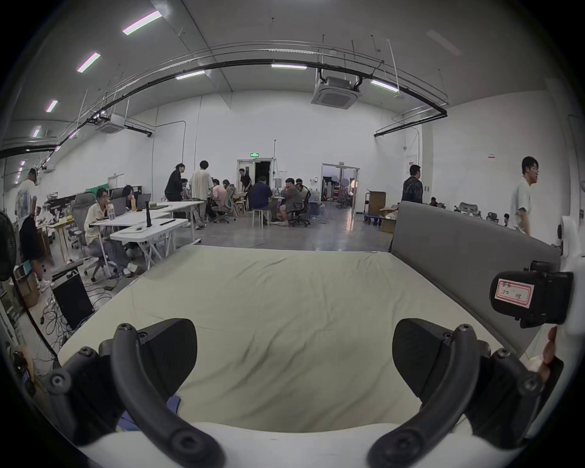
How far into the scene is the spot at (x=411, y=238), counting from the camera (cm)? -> 122.4
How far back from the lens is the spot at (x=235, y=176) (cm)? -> 681.2
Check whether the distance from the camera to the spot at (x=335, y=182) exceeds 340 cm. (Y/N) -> Y
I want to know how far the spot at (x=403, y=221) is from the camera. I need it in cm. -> 134.6
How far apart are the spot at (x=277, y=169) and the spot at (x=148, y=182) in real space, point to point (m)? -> 6.506
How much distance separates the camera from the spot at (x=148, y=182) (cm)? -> 637.8
